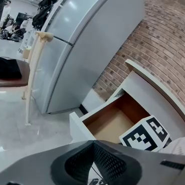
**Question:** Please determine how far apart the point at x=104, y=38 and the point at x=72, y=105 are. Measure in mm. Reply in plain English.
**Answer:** The straight-line distance between the point at x=104, y=38 and the point at x=72, y=105 is 786 mm.

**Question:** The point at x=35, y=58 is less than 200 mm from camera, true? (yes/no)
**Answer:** No.

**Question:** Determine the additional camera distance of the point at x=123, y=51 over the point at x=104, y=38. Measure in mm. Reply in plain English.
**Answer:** Subtracting the depth of the point at x=104, y=38 from that of the point at x=123, y=51 gives 251 mm.

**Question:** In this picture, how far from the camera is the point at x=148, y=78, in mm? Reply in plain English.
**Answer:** Seen from the camera, the point at x=148, y=78 lies at a depth of 197 mm.

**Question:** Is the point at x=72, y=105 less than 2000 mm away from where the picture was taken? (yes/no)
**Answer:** Yes.

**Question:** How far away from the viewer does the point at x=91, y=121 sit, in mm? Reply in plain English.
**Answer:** The point at x=91, y=121 has a depth from the camera of 281 mm.

